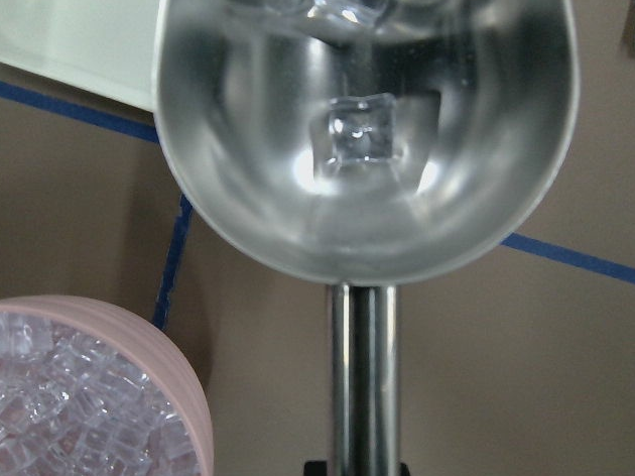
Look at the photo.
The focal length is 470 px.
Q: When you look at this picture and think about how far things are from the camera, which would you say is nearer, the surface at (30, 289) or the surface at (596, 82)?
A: the surface at (596, 82)
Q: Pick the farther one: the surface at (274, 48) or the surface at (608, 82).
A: the surface at (608, 82)
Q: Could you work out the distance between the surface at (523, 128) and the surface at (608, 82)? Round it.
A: about 22 cm
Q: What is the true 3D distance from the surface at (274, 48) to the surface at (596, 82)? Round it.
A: about 24 cm
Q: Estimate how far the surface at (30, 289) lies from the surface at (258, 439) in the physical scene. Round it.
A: about 20 cm
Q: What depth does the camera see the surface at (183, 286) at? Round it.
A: about 32 cm
